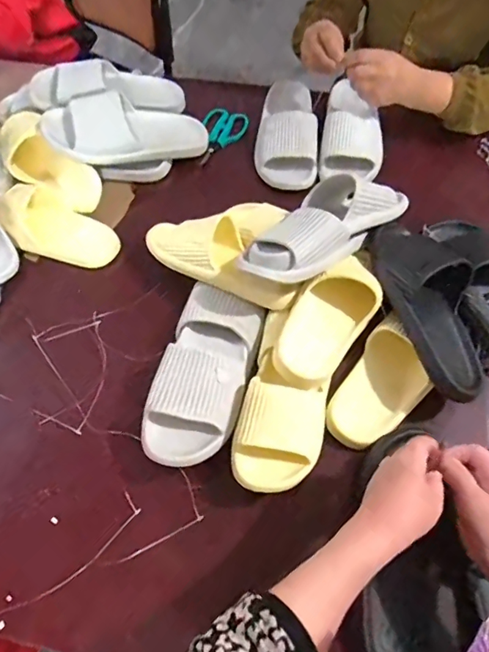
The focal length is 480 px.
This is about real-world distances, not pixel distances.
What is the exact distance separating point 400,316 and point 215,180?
44.7 cm

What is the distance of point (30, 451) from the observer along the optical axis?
64.7 cm

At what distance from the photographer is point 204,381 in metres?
0.588

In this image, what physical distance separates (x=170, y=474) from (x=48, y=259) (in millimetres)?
419

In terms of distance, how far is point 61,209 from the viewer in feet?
2.650

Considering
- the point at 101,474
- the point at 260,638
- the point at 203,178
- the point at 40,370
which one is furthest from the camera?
the point at 203,178

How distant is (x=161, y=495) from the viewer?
0.612 metres

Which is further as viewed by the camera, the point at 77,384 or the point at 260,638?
the point at 77,384

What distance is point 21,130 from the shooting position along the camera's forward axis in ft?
2.723

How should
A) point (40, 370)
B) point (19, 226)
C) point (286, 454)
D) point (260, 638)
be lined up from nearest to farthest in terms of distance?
1. point (260, 638)
2. point (286, 454)
3. point (40, 370)
4. point (19, 226)

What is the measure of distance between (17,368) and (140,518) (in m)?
0.283

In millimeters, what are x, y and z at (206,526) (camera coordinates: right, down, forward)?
(-47, 248, 597)

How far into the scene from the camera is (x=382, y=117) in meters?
0.863

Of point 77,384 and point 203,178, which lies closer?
point 77,384

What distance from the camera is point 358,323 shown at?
641mm

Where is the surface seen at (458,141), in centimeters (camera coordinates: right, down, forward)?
(37.2, -32.1, 84.0)

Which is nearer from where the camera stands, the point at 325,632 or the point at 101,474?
the point at 325,632

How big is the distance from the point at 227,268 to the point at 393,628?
0.471 m

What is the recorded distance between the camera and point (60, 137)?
0.784m

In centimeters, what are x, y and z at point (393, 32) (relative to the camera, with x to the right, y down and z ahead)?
(30.3, -59.8, 98.2)

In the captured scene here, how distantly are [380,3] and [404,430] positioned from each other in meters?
0.834

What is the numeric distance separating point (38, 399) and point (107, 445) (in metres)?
0.125

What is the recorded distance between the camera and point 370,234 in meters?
0.694
